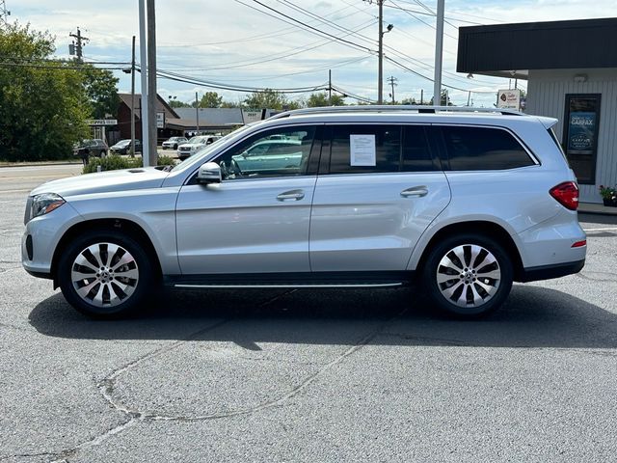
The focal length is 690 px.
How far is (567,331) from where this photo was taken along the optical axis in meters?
6.19

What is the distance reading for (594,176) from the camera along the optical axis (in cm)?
1606

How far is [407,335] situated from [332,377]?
129 centimetres

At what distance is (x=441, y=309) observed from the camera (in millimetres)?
6406

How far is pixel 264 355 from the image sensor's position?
543 centimetres

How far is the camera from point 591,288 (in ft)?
25.6

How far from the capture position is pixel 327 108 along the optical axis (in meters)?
6.75

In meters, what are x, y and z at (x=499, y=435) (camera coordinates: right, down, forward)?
(1.12, 1.19, 4.02)

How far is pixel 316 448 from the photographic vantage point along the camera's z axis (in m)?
3.86

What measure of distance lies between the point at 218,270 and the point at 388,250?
1.56m

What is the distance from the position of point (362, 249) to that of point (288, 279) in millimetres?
732

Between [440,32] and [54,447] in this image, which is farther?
[440,32]

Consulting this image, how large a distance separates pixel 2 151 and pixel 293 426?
5524 centimetres

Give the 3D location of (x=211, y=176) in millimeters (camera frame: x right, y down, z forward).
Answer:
(-854, -489, 6078)

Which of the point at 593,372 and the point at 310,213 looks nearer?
the point at 593,372

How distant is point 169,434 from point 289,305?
10.1 ft

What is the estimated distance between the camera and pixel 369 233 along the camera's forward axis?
627 centimetres

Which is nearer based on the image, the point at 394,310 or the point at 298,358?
the point at 298,358

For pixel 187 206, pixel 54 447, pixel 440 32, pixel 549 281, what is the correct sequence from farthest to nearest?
1. pixel 440 32
2. pixel 549 281
3. pixel 187 206
4. pixel 54 447

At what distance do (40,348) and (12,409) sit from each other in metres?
1.23

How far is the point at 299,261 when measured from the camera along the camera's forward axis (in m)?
6.26

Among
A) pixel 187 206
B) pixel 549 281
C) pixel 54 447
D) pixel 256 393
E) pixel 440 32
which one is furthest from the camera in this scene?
pixel 440 32

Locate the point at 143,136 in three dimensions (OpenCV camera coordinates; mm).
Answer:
(-5147, -2956, 21469)
